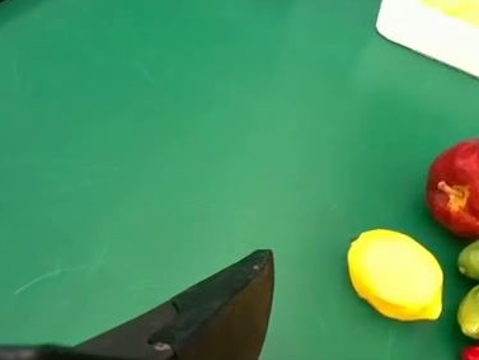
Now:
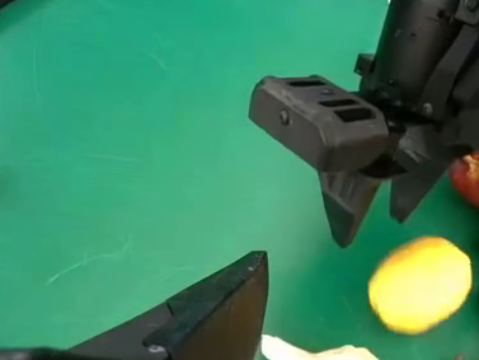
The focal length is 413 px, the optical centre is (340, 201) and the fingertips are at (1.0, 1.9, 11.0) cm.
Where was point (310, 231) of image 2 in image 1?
[292, 250]
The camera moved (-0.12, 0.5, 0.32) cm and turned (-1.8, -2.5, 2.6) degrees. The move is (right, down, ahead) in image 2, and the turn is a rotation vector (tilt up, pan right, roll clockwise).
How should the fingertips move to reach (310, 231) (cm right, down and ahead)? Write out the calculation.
Same point in image 1: (292, 250)
Lens distortion: small
Corrected for the turn = (292, 250) rotated by (1.8, 2.5, -2.6) degrees = (312, 238)
Disparity in y = 238 - 231 = 7 px, too small to triangulate
Depth by eye ~ 29.3 cm
Right of the camera = (x - centre x) * depth / focal length = (310 - 340) * 29.3 / 413 = -2.1 cm
Down from the camera = (y - centre y) * depth / focal length = (231 - 201) * 29.3 / 413 = 2.1 cm
From the fingertips = (right, down, depth) - fingertips = (-2.1, 2.1, 29.3) - (1.0, 1.9, 11.0) = (-3.1, 0.2, 18.3) cm
Between the fingers? no
